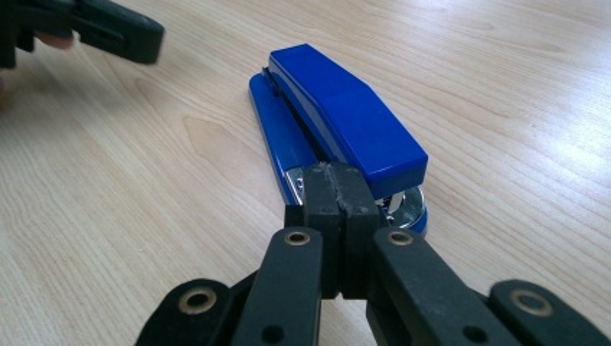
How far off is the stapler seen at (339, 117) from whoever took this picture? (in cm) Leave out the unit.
9.8
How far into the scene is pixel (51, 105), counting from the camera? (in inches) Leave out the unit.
8.0
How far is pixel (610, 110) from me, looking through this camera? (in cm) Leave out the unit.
18.7
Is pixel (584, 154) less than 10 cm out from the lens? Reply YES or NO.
NO
